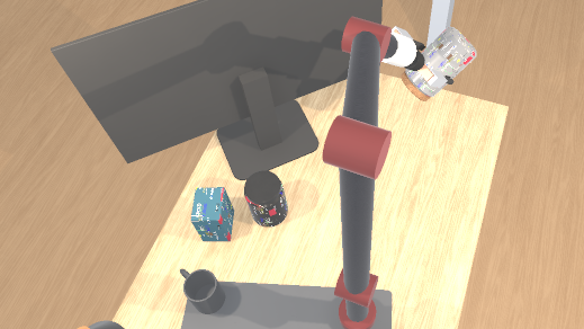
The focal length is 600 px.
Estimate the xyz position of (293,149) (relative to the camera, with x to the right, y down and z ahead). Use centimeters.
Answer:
(0.4, -3.8, 146.9)

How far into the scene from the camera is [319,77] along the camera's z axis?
1.36m

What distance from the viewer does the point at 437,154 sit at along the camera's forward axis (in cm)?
143.0

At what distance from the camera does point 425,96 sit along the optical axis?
1203mm

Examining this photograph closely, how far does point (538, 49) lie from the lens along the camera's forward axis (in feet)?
8.86

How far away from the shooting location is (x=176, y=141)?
1.36 metres

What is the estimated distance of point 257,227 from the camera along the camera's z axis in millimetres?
1391

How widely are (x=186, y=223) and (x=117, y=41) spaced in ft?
1.63

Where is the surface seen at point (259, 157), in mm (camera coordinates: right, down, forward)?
(-77, -19, 1468)

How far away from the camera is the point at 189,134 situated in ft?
4.45

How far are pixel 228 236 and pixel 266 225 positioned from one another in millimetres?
83

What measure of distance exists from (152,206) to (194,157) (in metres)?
0.26

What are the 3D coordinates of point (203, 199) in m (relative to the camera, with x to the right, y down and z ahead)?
(-0.184, 0.073, 1.303)

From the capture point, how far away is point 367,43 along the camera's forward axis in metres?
0.87

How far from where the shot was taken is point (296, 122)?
150.6 cm
